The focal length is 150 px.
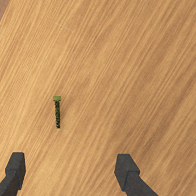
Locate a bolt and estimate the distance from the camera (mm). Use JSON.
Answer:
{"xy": [57, 110], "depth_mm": 169}

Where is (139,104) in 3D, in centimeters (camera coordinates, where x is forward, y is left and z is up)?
(16.4, -3.7, -0.7)

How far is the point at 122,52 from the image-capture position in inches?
6.90

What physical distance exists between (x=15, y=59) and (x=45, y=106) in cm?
8.5

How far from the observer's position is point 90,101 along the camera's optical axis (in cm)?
17.2

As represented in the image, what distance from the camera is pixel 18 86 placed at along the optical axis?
19.0cm

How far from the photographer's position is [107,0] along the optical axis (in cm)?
18.8

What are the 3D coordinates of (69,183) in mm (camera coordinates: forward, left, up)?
(160, 32, -95)

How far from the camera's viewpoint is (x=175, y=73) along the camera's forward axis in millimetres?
164

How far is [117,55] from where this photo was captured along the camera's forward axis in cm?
17.6

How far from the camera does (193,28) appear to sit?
169 mm

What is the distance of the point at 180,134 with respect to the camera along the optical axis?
155mm
